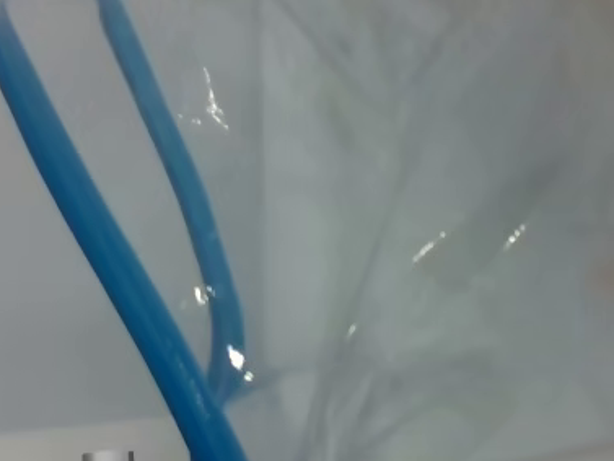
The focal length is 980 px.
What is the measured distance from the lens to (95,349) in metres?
0.966

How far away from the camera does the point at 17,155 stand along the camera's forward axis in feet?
2.849

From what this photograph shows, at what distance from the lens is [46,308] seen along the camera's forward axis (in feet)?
3.064

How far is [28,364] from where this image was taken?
95.6cm

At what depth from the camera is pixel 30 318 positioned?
3.070 ft

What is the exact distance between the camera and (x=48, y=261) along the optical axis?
91.4 centimetres

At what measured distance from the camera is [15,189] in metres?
0.880
